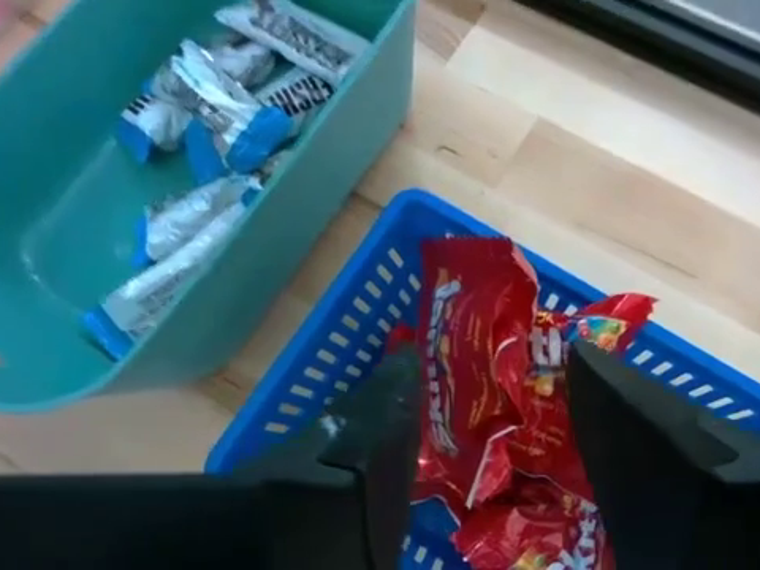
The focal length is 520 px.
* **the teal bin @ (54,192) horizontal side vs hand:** Left.
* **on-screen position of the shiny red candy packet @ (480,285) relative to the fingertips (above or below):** Above.
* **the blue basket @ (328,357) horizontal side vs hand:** Left.
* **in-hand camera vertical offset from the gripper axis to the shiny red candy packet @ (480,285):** 2 mm up.
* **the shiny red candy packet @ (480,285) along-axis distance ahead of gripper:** 45 mm.
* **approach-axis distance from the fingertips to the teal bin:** 136 mm.
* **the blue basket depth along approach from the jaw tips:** 61 mm.
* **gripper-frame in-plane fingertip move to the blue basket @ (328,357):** 55 mm left, then 30 mm down.
